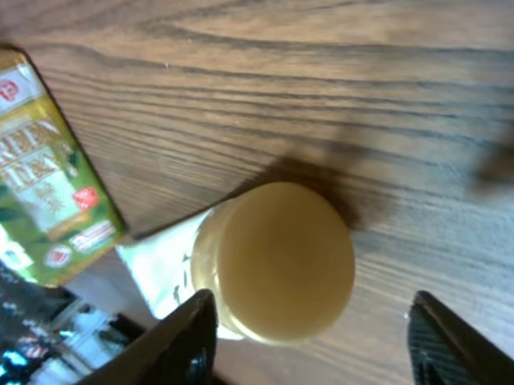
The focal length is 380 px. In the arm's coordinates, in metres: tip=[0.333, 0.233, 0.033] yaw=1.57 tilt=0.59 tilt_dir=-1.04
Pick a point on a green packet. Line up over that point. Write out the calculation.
Green packet: pixel (24, 184)
Spot straight below the gripper: (377, 204)
Offset right in the picture ~ -0.188 m
Offset up in the picture ~ -0.053 m, after correcting for the viewing angle (in raw pixels, the point is above the landing spot)
Picture right, in the arm's axes = (cos(yaw), sin(yaw)) = (cos(1.57), sin(1.57)) = (0.001, 1.000)
Picture up, in the arm's axes = (-sin(yaw), cos(yaw)) = (-1.000, 0.001)
Move = offset right * picture right + offset up * picture up = -0.188 * (0.001, 1.000) + (-0.053) * (-1.000, 0.001) = (0.053, -0.188) m
New position = tip + move = (0.333, 0.233) + (0.053, -0.188) = (0.386, 0.045) m
Length of the move = sqrt(0.053**2 + (-0.188)**2) = 0.195 m
Lined up before moving (within 0.02 m)? 0.195 >= 0.02, so no
